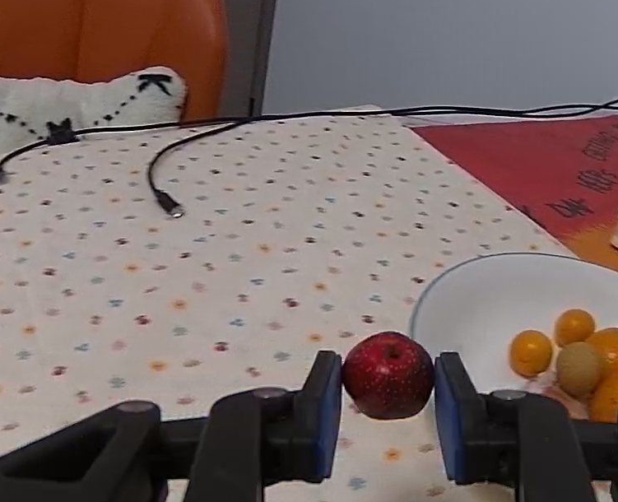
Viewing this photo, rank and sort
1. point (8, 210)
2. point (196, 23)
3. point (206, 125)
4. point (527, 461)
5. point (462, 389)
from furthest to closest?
point (196, 23), point (206, 125), point (8, 210), point (462, 389), point (527, 461)

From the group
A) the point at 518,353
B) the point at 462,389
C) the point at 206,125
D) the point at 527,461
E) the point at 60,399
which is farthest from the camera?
the point at 206,125

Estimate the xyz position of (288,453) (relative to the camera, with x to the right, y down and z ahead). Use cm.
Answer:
(-0.4, 3.5, 10.2)

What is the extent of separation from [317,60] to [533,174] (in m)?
1.178

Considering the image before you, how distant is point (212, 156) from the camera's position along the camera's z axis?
517 millimetres

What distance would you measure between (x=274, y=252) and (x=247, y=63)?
62.96 inches

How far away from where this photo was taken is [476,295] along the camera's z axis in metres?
0.344

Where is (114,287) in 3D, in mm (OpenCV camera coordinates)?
(-117, 22, 355)

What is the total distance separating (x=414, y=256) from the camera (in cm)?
42.3

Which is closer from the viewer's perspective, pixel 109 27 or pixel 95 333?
pixel 95 333

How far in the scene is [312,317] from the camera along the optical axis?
357 millimetres

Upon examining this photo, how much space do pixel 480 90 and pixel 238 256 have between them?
2.988 ft

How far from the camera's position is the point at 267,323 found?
13.69 inches

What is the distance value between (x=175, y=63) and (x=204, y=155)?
1.195 ft

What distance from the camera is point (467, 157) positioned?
1.943ft

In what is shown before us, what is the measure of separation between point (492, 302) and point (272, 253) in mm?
146

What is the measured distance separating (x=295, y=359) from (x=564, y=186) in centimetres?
38.1

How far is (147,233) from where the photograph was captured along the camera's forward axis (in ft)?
1.341

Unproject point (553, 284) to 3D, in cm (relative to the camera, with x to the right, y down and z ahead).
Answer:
(15.2, 2.2, 36.1)

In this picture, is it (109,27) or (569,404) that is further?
(109,27)

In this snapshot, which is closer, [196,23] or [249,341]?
[249,341]

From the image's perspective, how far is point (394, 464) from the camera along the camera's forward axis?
0.890 ft

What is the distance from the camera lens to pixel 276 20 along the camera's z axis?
1.813m
